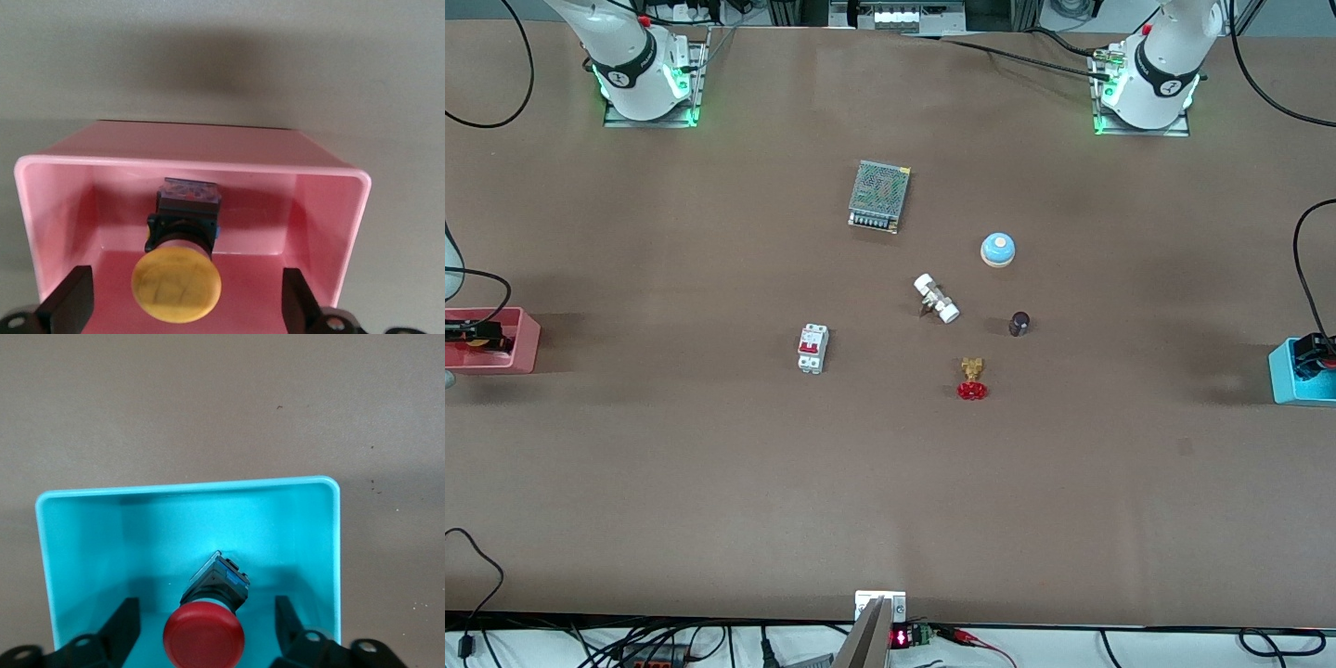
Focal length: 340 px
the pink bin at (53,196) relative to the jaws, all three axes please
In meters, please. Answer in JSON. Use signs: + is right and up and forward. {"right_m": -0.064, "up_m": 0.040, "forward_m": -0.001}
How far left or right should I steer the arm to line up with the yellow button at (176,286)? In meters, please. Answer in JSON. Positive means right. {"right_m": -0.005}
